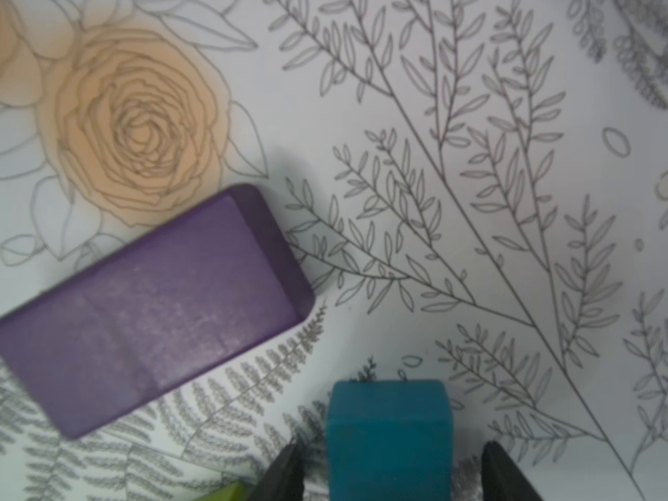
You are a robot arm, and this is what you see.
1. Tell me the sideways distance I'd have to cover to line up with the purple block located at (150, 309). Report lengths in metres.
Left 0.049 m.
